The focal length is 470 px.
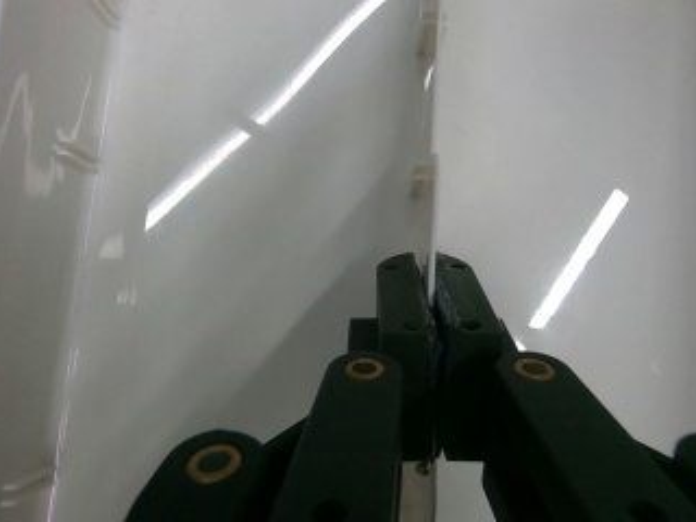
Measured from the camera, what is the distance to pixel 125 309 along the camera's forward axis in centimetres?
17.0

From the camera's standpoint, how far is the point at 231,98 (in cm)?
17.6

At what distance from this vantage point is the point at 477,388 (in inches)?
3.24

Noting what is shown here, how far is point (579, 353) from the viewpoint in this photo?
6.63 inches

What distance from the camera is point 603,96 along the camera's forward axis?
0.18 m

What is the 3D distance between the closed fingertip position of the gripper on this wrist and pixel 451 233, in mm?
67

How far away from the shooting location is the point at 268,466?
6.3 centimetres

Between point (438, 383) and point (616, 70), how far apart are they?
0.16 m

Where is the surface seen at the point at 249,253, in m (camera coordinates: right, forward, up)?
(-0.035, 0.173, 0.003)

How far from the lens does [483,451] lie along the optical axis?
0.08 m

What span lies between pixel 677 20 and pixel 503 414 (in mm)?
191

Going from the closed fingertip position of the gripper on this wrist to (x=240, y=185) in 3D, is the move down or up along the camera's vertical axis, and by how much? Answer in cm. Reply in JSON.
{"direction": "up", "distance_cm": 3.5}

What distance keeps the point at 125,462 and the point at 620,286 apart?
0.618 ft

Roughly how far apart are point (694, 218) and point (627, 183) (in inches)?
1.16

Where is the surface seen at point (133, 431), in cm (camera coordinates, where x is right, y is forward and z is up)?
(-7.3, 16.6, -5.9)

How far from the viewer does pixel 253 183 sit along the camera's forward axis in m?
0.17

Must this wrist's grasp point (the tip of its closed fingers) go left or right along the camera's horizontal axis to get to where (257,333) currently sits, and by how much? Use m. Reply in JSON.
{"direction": "left", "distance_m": 0.049}

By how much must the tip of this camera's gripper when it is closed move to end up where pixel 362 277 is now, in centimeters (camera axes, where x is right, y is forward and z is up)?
(-1.2, 5.9, 0.2)

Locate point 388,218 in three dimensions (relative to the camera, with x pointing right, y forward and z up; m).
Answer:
(0.015, 0.173, 0.016)

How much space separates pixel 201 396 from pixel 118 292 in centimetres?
4.7

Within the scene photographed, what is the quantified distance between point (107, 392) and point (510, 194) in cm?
16.0

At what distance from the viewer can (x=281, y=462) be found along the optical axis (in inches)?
2.66
